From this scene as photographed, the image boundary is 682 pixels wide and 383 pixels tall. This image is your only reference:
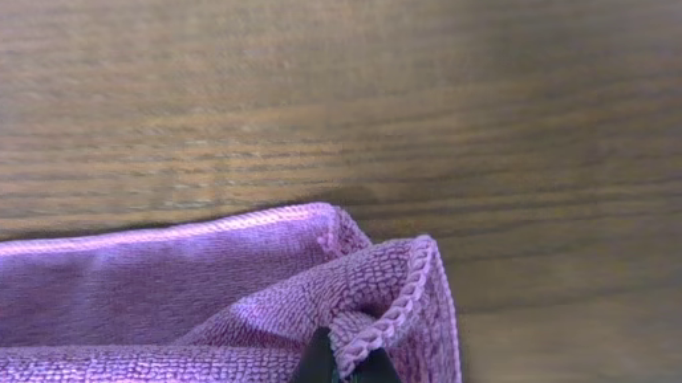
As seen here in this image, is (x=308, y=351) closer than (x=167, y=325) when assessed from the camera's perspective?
Yes

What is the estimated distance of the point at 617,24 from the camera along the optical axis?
17.1 cm

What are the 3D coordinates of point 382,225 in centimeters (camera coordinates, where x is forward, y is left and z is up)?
(15.6, -1.5, -1.3)

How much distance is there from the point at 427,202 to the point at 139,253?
106 mm

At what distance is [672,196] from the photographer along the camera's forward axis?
0.510 feet

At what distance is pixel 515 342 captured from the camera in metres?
0.146

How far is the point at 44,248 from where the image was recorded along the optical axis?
15.5 centimetres

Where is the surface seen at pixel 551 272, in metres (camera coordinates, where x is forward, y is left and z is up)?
(0.151, -0.074, -0.029)

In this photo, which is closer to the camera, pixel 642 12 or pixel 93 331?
pixel 93 331

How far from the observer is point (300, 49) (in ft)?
0.568

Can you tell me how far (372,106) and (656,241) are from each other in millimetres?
113

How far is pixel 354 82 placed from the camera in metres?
0.169

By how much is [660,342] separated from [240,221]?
151 mm

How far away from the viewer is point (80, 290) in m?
0.151

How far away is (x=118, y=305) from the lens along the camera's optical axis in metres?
0.150

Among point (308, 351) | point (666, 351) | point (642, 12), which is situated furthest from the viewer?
point (642, 12)

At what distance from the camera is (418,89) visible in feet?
0.550

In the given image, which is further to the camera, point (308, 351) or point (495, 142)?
point (495, 142)

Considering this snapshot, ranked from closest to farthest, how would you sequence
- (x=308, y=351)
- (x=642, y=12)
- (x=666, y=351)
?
(x=308, y=351) < (x=666, y=351) < (x=642, y=12)

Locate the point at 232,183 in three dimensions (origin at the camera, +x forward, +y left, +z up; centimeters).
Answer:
(16.2, 4.1, 0.3)

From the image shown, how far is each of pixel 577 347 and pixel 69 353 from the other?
0.168 metres

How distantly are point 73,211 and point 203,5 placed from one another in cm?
9.7

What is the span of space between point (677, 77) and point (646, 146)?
0.032 metres
